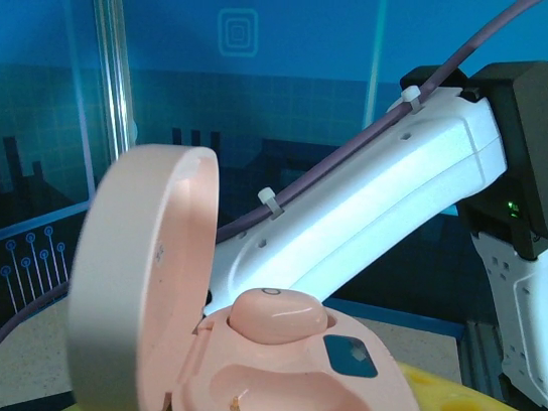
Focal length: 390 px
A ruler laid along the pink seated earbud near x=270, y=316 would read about 2.3 centimetres.
